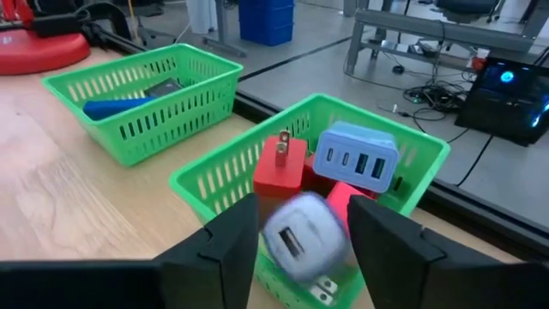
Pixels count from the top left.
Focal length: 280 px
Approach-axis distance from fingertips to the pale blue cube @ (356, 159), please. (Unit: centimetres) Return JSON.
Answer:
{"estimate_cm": 5.7}
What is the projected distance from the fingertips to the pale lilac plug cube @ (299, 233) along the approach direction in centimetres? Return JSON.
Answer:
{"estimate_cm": 0.7}
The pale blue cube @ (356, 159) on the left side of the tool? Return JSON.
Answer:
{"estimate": false}
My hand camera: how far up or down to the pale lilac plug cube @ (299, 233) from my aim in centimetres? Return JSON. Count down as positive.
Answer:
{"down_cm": 2.0}
